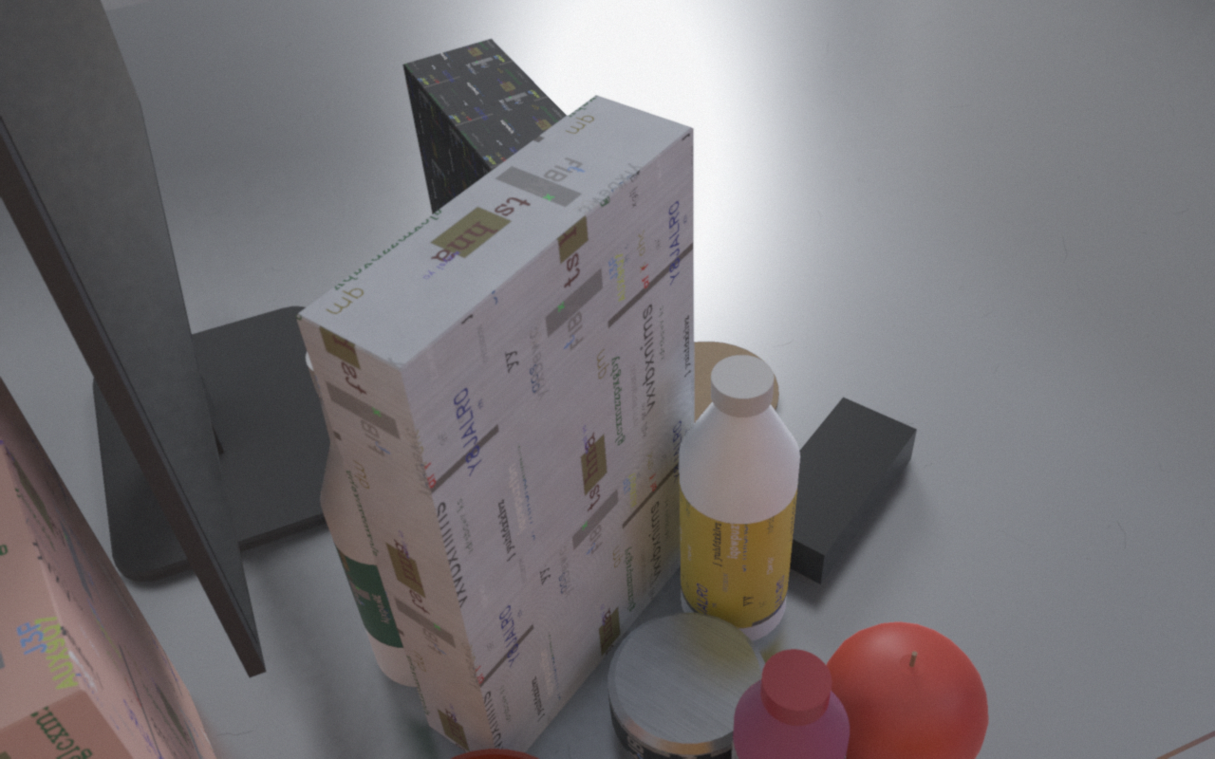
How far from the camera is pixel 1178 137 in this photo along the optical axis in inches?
38.95

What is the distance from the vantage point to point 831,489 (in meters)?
0.69

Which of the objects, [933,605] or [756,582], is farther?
[933,605]

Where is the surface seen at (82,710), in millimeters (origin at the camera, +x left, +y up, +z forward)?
(147, -92, 316)

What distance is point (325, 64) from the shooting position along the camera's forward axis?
3.828ft

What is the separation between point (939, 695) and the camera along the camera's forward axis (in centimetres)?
53.7

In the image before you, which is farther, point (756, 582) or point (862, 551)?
point (862, 551)

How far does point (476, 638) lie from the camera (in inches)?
20.09

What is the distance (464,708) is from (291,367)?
34.8 centimetres

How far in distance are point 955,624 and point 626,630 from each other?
18.9 centimetres

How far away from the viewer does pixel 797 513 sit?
677 mm

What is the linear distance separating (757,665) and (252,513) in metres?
0.34

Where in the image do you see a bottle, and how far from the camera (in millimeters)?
[738,501], 560 millimeters

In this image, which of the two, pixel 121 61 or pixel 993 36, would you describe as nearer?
pixel 121 61

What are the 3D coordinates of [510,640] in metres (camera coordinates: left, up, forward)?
(0.046, -0.125, 0.539)

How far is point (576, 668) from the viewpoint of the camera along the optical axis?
0.62 metres

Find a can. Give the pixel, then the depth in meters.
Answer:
(681, 686), 0.591 meters

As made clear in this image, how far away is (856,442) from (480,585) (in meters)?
0.31

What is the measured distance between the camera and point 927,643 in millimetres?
556
